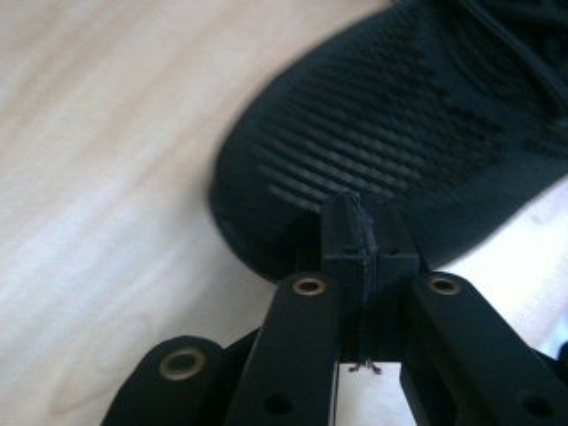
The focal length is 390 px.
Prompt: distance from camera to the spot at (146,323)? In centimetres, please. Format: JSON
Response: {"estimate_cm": 15.7}

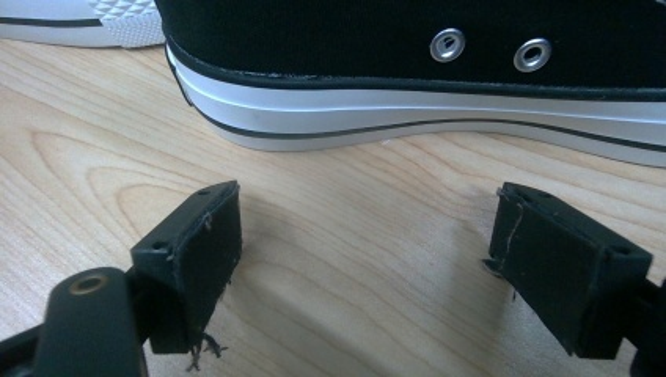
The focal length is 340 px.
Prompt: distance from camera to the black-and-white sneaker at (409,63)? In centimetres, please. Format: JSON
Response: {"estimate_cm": 9.0}

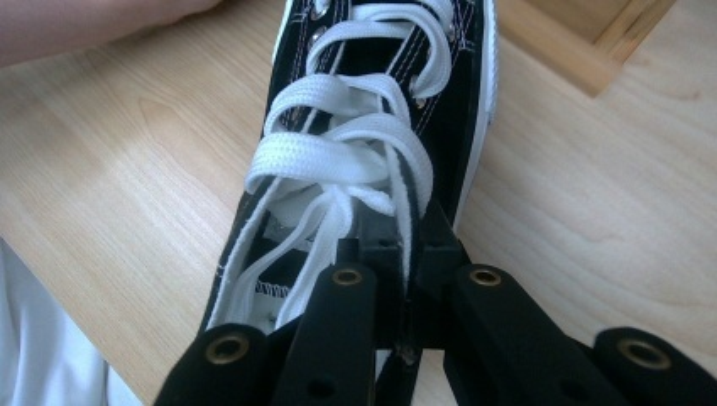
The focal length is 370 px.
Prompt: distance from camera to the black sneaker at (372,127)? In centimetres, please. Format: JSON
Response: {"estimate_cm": 9.6}

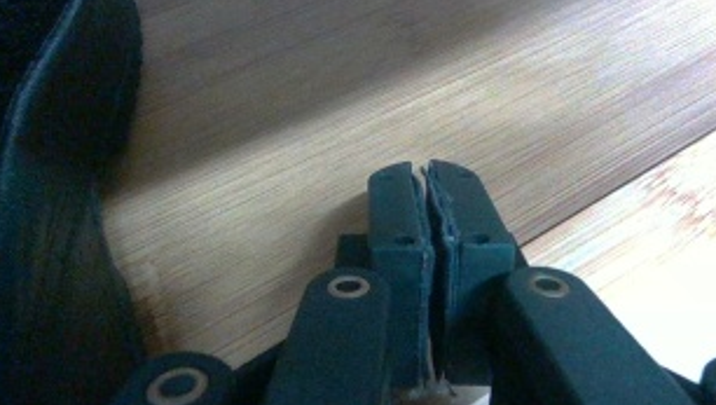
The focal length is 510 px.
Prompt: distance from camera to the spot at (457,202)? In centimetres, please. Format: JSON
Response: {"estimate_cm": 8.4}

